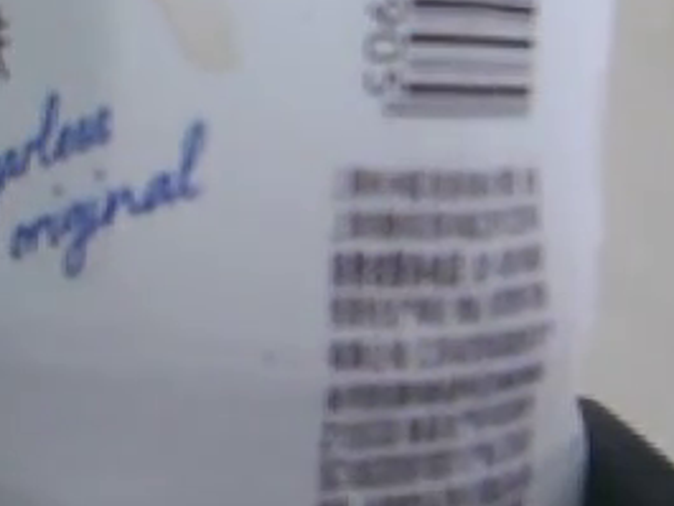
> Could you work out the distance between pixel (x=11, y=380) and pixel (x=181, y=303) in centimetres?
1.3cm
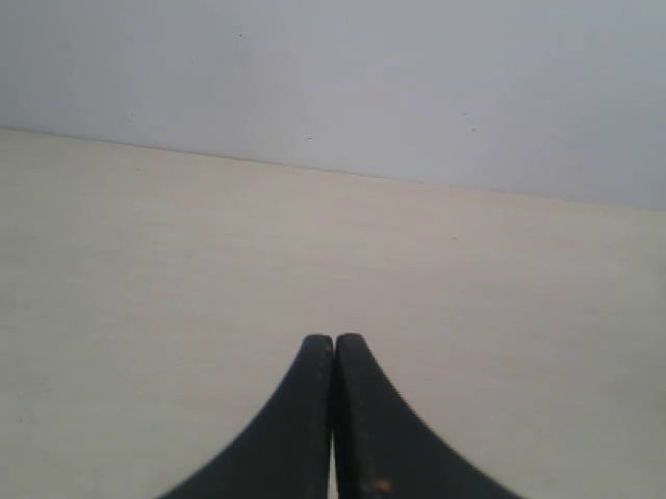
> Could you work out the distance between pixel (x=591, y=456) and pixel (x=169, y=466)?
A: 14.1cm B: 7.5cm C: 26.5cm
C
